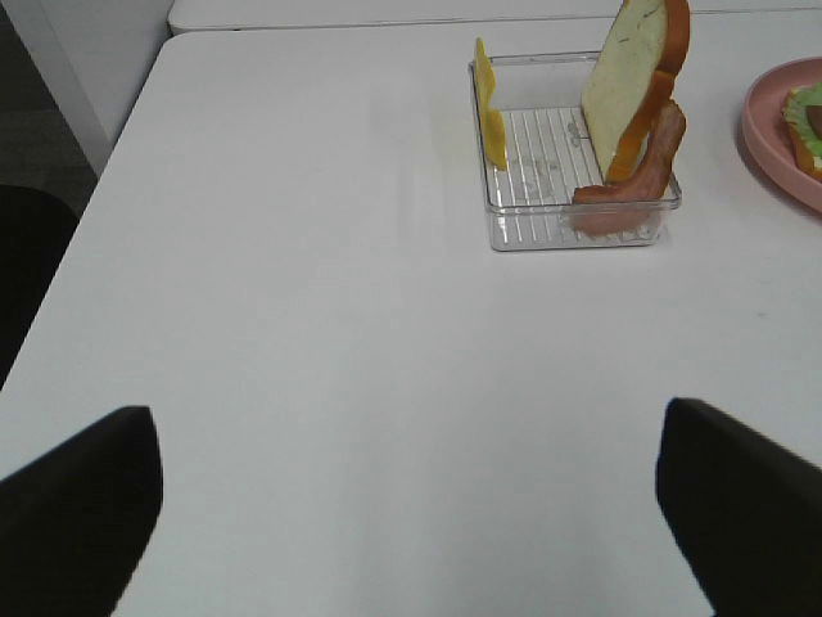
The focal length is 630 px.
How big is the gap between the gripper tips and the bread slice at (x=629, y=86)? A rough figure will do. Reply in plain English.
Measured from the fingertips, the bread slice at (x=629, y=86) is 17 in away.
